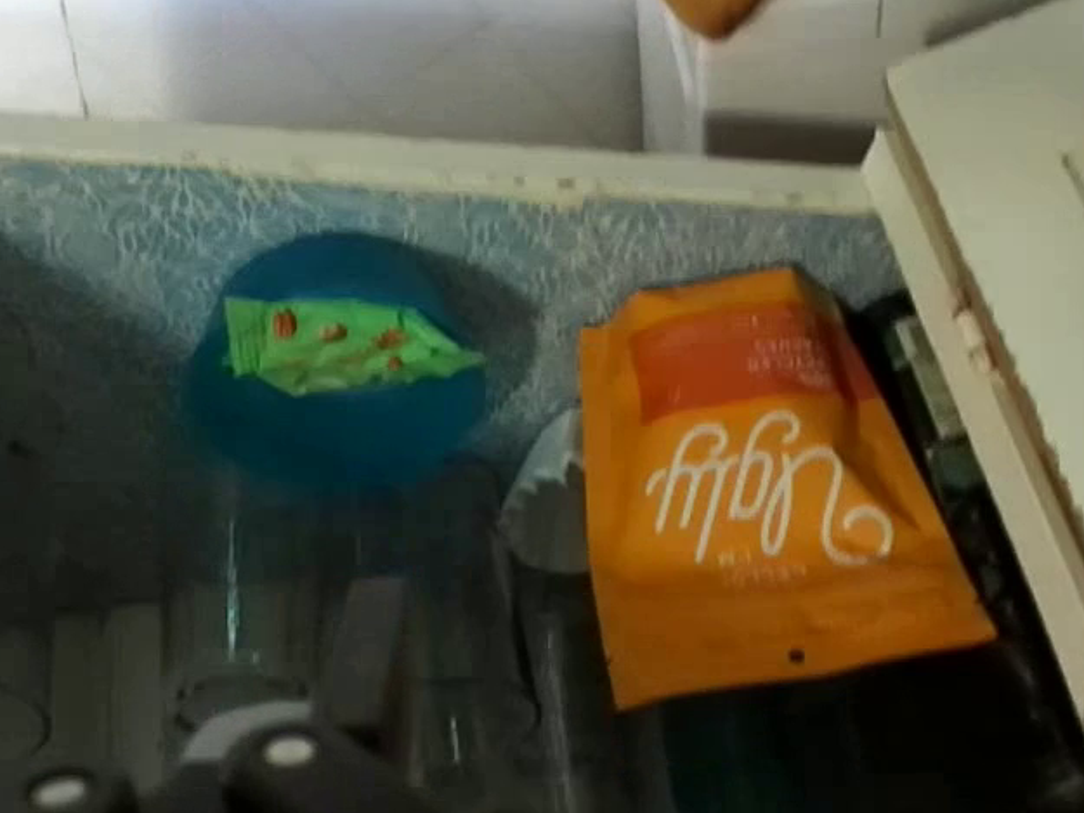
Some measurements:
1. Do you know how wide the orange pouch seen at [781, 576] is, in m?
It measures about 0.128 metres.
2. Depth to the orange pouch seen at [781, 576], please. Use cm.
47.4 centimetres or so.
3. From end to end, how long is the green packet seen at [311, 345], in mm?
My estimate is 92 millimetres.
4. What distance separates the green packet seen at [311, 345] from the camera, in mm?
Somewhere near 472 millimetres.
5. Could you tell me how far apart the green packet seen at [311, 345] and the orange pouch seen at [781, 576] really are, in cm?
I get 19.5 centimetres.
